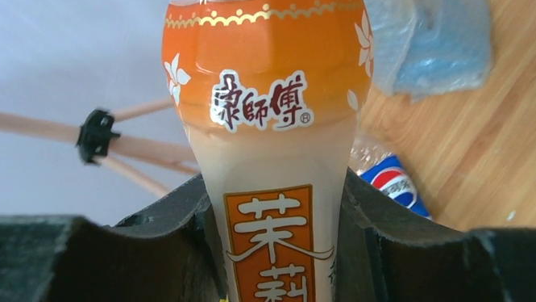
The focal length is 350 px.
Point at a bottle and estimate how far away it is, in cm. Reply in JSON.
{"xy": [266, 53], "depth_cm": 7.0}
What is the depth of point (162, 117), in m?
0.674
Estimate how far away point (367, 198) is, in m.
0.091
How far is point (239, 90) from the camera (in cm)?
7.1
